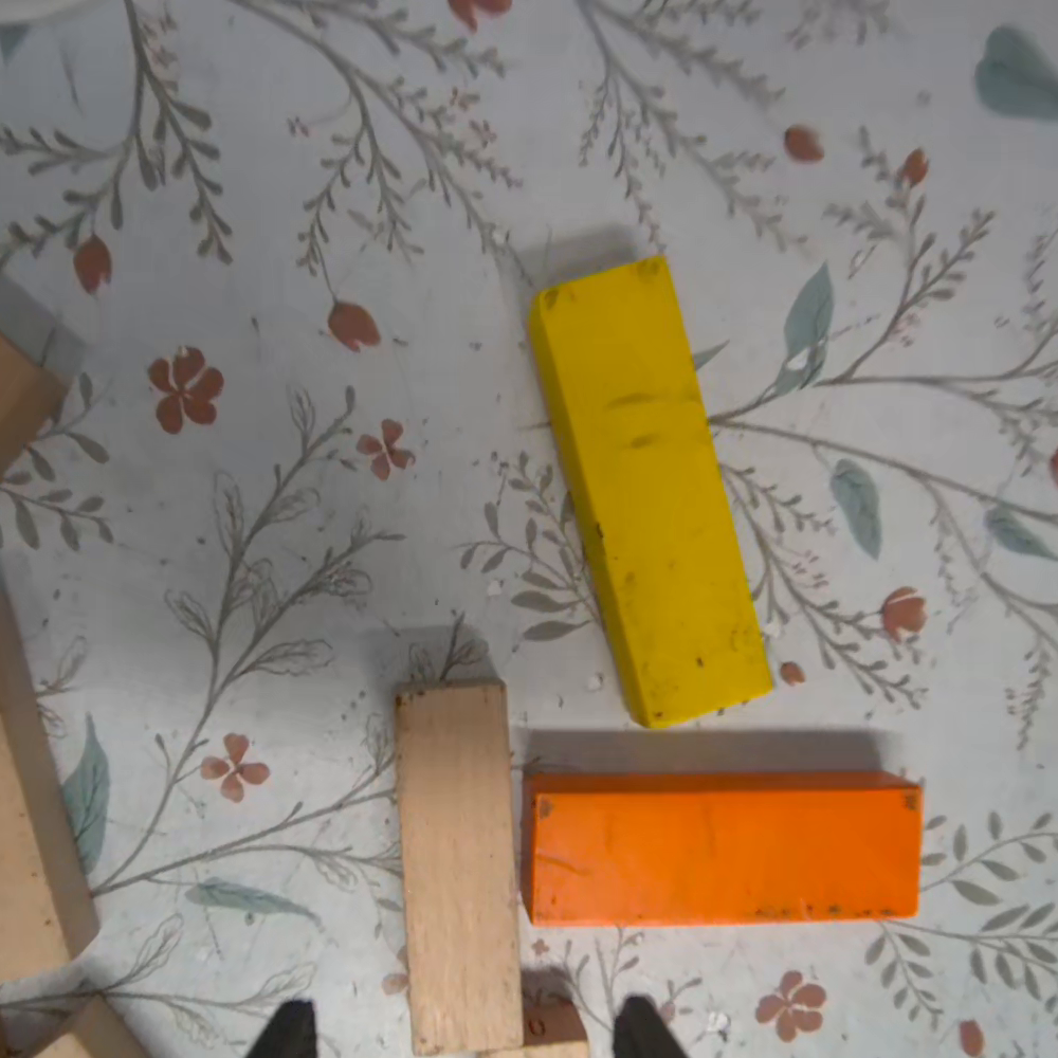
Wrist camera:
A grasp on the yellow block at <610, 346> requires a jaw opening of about 3.1 centimetres.
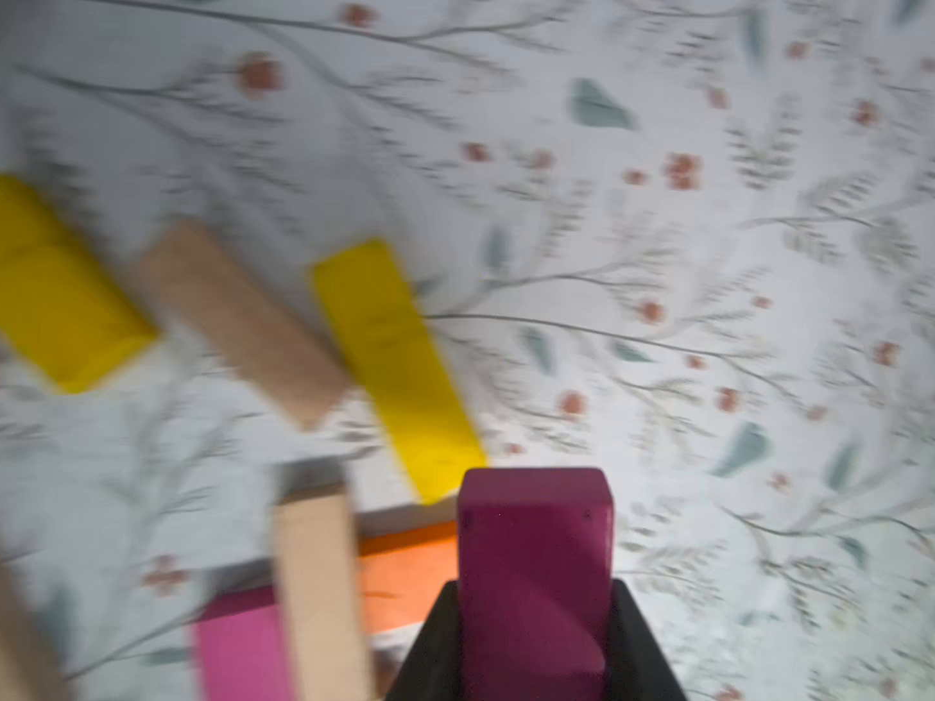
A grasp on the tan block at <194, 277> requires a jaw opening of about 2.3 centimetres.
